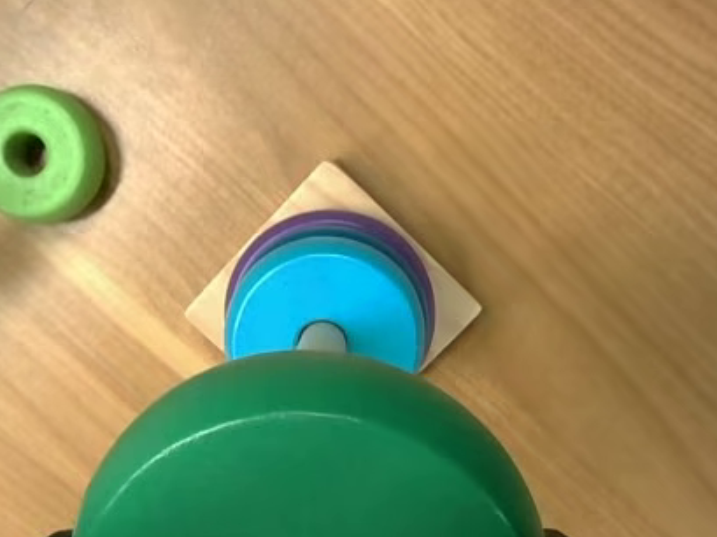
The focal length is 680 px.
Input: How far does the camera sit from point [502, 311], in cm?
Output: 28.7cm.
Input: How distant is point [709, 525] from point [502, 311], in cm?
Output: 13.4cm.
Input: What's the camera depth reading for point [709, 525], in cm?
Output: 30.0cm.
Input: Can you tell how far point [120, 243] is from the camera, in cm?
Output: 28.1cm.
